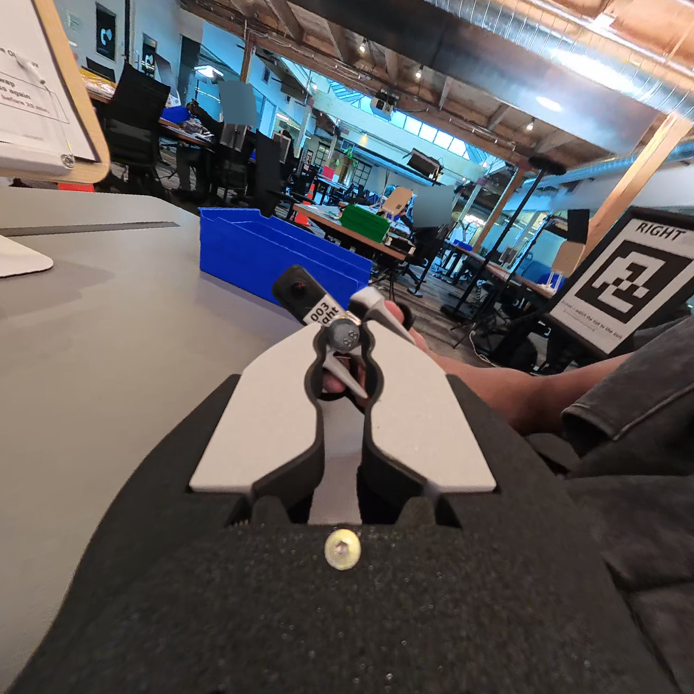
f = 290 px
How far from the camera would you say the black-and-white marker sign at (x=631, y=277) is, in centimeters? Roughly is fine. around 63 cm
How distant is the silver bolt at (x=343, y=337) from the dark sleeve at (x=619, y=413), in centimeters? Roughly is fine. around 32 cm
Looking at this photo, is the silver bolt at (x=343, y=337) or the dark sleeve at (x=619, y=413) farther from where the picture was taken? the dark sleeve
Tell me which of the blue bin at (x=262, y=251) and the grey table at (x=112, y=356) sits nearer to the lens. the grey table
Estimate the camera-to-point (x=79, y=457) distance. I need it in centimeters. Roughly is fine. around 20 cm
